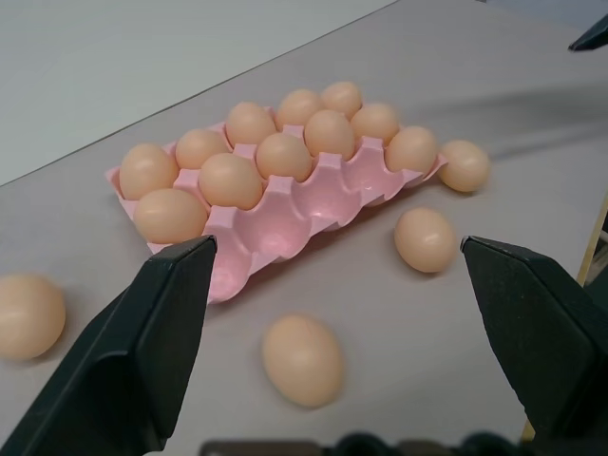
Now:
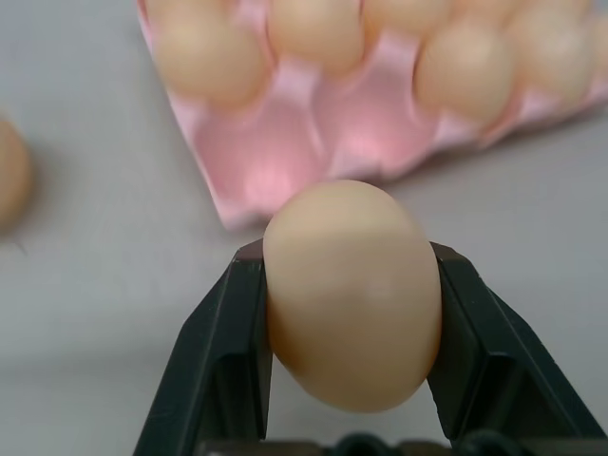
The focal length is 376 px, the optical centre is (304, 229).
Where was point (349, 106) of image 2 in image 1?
[260, 221]
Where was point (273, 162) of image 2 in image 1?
[219, 266]
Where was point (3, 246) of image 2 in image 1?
[60, 357]
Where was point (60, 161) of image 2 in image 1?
[84, 296]
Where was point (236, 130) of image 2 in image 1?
hidden
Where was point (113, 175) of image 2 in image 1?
hidden
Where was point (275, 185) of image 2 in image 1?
[224, 280]
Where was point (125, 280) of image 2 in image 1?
hidden
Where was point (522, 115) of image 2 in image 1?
[363, 202]
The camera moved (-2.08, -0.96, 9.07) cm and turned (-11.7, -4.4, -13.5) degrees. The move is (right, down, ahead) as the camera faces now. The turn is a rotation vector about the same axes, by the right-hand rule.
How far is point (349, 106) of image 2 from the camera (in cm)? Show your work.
In image 1: (260, 221)
Lens distortion: small
Corrected for the turn = (260, 221) rotated by (11.7, 4.4, 13.5) degrees = (300, 137)
Shift in x = 300 − 349 = -49 px
Pixels from centre = 300 − 304 = -4 px
Depth = (focal length × move right − pixels from centre × move ahead) ÷ shift = (376 × (-2.08) − (-4) × 9.07) ÷ (-49) = (-782.08 − (-36.28)) ÷ (-49) = -745.8 ÷ (-49) = 15.2 cm
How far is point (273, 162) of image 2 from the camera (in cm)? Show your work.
In image 1: (219, 266)
Lens distortion: small
Corrected for the turn = (219, 266) rotated by (11.7, 4.4, 13.5) degrees = (251, 172)
Shift in x = 251 − 273 = -22 px
Pixels from centre = 251 − 304 = -53 px
Depth = (focal length × move right − pixels from centre × move ahead) ÷ shift = (376 × (-2.08) − (-53) × 9.07) ÷ (-22) = (-782.08 − (-480.71)) ÷ (-22) = -301.37 ÷ (-22) = 13.7 cm
